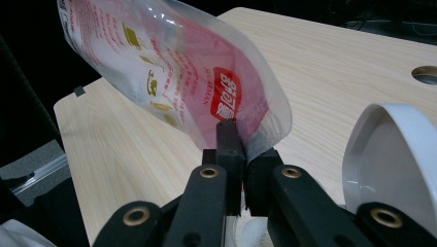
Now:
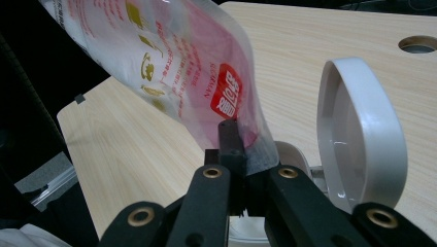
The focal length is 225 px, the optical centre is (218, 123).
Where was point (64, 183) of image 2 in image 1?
[52, 172]
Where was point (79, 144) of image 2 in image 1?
[75, 138]
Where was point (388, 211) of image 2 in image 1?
on the gripper
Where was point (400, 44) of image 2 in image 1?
[413, 73]
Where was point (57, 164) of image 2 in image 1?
[46, 151]
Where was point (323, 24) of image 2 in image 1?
[336, 42]
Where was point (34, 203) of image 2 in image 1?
[17, 190]
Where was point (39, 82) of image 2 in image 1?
[36, 67]
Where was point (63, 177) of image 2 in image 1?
[51, 166]
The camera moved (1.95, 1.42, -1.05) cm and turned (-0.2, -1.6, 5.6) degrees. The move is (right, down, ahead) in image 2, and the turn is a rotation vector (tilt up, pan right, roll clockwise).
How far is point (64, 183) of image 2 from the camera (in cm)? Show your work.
Match in image 1: (52, 172)
Lens distortion: small
With the camera's turn undone = (52, 172) rotated by (0.2, 1.6, -5.6) degrees = (67, 186)
Shift in x = 67 - 64 = 3 px, too small to triangulate
Depth by eye ≈ 122.6 cm
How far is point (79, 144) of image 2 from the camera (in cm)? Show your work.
Match in image 1: (75, 138)
Lens distortion: small
With the camera's turn undone = (75, 138) rotated by (0.2, 1.6, -5.6) degrees = (86, 150)
Shift in x = 86 - 79 = 7 px, too small to triangulate
Depth by eye ≈ 43.1 cm
